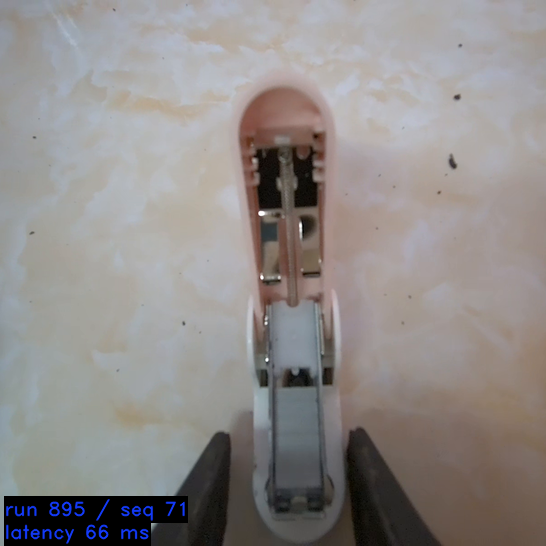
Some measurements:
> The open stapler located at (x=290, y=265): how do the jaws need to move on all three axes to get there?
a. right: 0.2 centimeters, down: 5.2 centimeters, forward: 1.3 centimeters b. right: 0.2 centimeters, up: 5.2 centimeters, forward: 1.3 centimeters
b
